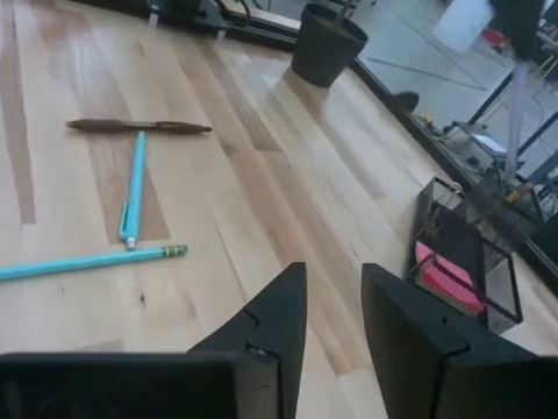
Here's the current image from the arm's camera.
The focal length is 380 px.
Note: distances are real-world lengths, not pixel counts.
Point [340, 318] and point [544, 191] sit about 317.5 cm from each other.
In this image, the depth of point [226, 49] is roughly 60.8 cm.
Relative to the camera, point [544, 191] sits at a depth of 278.3 cm.
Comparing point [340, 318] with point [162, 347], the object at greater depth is point [340, 318].
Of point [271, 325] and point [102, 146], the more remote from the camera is point [102, 146].
